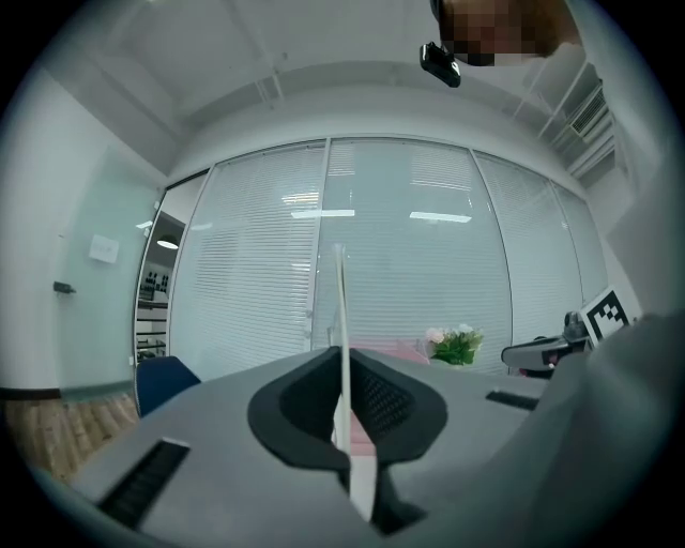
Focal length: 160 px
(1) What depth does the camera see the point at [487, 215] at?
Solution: Approx. 79.6 cm
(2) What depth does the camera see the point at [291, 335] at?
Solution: Approx. 73.8 cm
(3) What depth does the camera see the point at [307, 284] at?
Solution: Approx. 79.2 cm
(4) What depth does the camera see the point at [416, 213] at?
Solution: Approx. 83.7 cm
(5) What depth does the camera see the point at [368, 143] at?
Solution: Approx. 101.7 cm
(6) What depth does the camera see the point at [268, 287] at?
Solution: Approx. 81.4 cm
